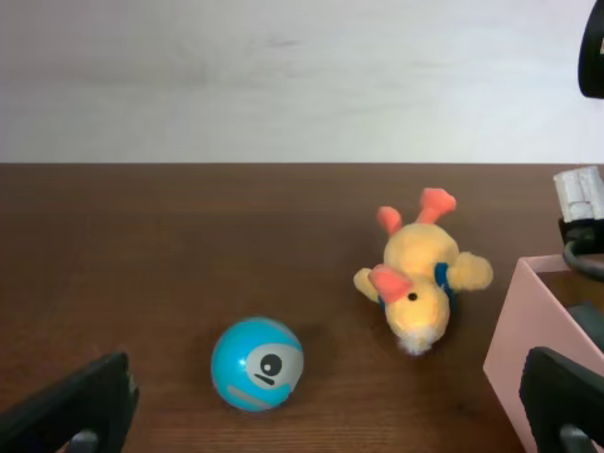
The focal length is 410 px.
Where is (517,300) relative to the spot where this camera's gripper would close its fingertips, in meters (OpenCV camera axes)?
(0.124, 0.010, 0.141)

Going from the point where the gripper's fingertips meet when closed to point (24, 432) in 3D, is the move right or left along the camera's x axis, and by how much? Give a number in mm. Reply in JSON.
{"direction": "left", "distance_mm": 49}

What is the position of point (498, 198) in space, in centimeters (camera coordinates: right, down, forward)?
(26.1, -3.8, 52.2)

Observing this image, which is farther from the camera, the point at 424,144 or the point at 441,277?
the point at 424,144

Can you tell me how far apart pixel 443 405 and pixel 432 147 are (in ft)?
1.40

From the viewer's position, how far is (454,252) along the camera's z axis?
33.7cm

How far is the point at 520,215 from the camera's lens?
48.3 centimetres

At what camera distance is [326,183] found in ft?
1.85

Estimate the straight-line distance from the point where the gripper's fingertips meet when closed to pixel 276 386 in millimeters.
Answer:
163

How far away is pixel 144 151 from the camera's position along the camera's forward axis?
0.62 metres

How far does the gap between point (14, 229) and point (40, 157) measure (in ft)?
0.65

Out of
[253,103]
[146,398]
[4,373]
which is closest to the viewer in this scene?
[146,398]

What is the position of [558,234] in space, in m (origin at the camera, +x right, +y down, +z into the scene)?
(0.295, 0.009, 0.447)

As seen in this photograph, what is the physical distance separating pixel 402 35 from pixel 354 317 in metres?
0.39

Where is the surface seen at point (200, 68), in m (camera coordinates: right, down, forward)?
(-0.134, -0.211, 0.556)

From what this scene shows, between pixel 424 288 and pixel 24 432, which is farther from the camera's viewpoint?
pixel 424 288

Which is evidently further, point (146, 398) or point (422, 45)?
point (422, 45)

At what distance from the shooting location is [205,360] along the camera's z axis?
1.017 feet

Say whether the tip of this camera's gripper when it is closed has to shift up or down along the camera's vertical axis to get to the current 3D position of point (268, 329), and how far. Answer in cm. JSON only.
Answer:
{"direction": "down", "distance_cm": 3.1}

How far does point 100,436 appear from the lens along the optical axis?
0.09m

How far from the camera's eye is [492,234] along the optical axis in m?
0.45

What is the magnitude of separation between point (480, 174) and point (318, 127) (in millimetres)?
247

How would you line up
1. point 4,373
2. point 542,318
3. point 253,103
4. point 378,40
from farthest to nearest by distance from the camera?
point 253,103
point 378,40
point 4,373
point 542,318

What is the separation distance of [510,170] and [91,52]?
1.996 ft

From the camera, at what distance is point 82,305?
366 mm

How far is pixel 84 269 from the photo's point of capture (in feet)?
1.34

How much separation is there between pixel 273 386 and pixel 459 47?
19.67 inches
